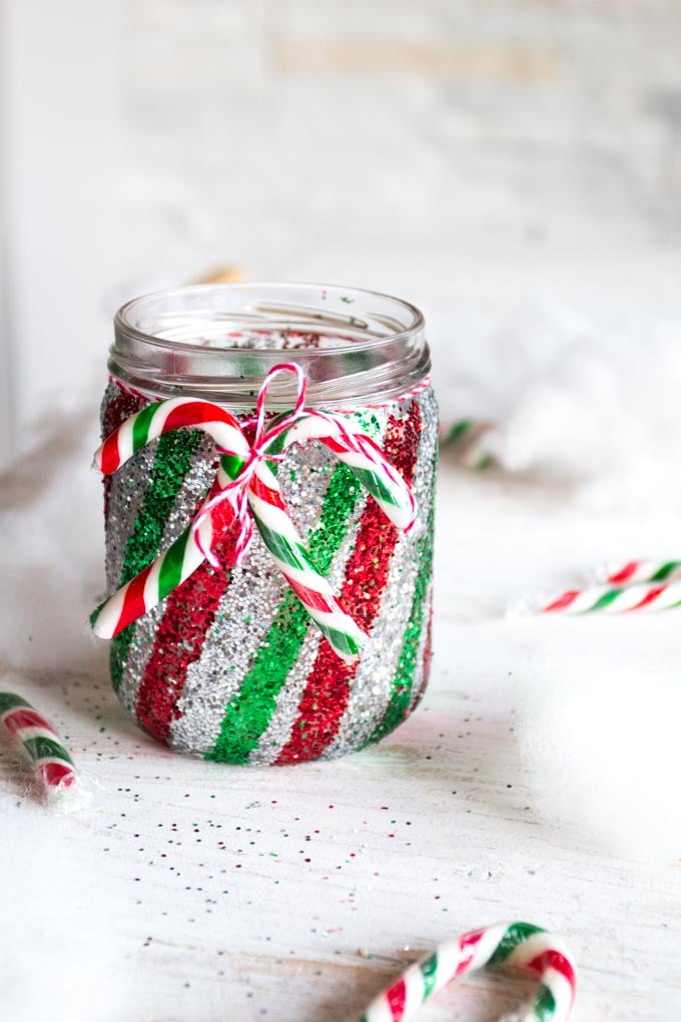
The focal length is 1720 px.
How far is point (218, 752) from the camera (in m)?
0.444
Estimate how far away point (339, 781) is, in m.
0.443
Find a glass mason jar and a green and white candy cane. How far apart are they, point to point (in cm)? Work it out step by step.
Glass mason jar: at (248, 611), depth ≈ 42.3 cm
Green and white candy cane: at (253, 495), depth ≈ 40.3 cm
Offset in the image plane ≈ 2.9 cm
Depth offset = 42.3 − 40.3 = 2.0 cm
Straight-line distance = √(offset in the image plane² + depth offset²) = √(2.9² + 2.0²) = 3.5 cm
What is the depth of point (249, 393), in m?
0.412
